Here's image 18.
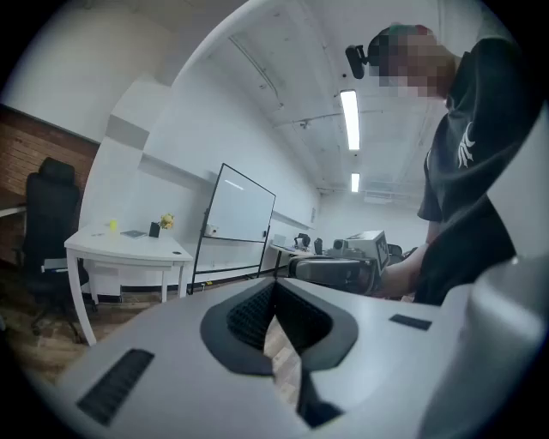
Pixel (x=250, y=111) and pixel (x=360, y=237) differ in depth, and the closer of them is pixel (x=360, y=237).
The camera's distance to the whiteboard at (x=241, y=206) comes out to 5.7 feet.
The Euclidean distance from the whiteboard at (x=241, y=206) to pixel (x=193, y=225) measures 2.2 feet.
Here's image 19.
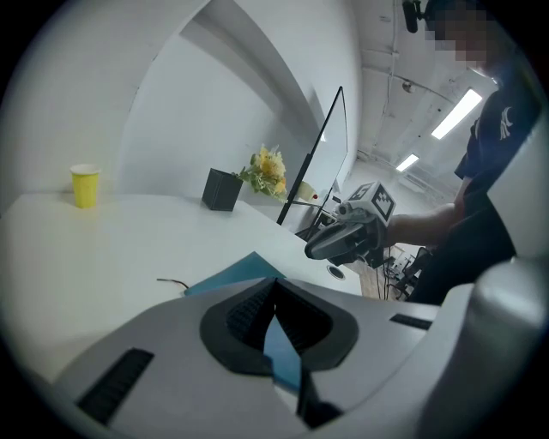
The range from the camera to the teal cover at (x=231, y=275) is 0.6 feet.
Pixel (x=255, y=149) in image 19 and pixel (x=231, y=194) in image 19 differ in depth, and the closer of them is pixel (x=231, y=194) in image 19.
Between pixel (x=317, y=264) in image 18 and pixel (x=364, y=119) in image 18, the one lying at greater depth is pixel (x=364, y=119) in image 18.
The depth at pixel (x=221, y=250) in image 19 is 0.8 feet.
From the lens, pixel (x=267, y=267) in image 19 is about 0.8 feet away.
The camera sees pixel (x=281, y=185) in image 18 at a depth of 9.2 feet.
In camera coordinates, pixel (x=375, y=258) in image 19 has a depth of 0.7 feet.
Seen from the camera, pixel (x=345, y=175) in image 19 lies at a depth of 12.1 feet.
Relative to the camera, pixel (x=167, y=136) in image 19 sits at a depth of 1.2 feet.
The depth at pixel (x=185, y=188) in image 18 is 4.4 feet.
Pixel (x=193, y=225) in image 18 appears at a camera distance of 4.8 feet.
